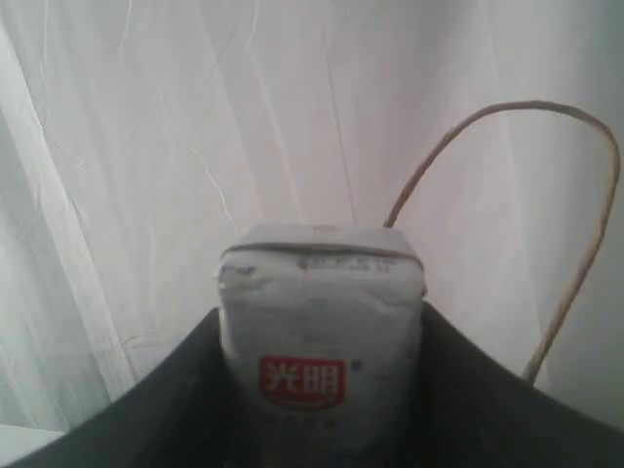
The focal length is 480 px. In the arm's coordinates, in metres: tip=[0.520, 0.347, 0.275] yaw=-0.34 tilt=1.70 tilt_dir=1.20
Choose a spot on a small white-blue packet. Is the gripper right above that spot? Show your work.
Small white-blue packet: pixel (320, 312)
Spot straight below the gripper: (317, 348)
Gap right in the image ≈ 0.003 m
Gap up in the image ≈ -0.027 m (measured parallel to the ground, though from here the point appears above the landing spot)
Image right, in the arm's axes = (cos(yaw), sin(yaw)) = (cos(-0.34), sin(-0.34)) = (0.943, -0.333)
Image up, in the arm's axes = (-sin(yaw), cos(yaw)) = (0.333, 0.943)
Move = gap right × image right + gap up × image up = 0.003 × (0.943, -0.333) + (-0.027) × (0.333, 0.943) = (-0.006, -0.026) m
Target = tip + move = (0.520, 0.347) + (-0.006, -0.026) = (0.514, 0.321) m
Length of the move = √((-0.006)² + (-0.026)²) = 0.027 m
Lined up (within 0.02 m)? 0.027 ≥ 0.02, so no
